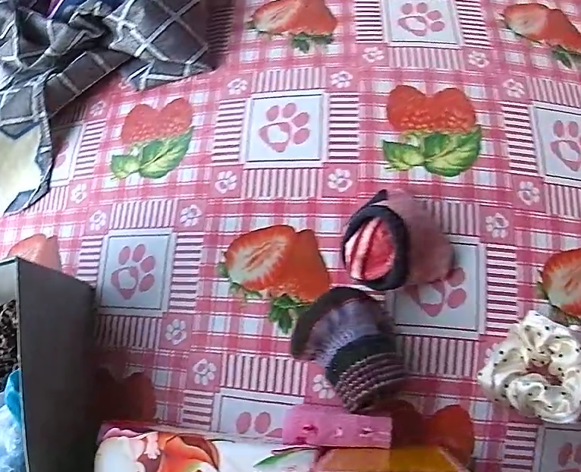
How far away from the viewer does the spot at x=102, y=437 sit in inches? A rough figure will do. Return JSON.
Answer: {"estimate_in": 11}
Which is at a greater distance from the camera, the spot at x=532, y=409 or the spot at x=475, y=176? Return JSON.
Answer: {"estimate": "spot at x=475, y=176"}
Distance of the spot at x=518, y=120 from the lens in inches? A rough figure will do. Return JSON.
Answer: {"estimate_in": 14}
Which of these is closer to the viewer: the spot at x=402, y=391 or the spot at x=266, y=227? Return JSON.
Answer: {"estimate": "spot at x=402, y=391"}
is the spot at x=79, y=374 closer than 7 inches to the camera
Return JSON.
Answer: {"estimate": false}
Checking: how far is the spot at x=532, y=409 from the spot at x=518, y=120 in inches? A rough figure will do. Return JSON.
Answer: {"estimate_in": 9}
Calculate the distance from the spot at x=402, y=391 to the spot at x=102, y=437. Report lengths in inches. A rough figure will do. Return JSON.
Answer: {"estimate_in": 8}
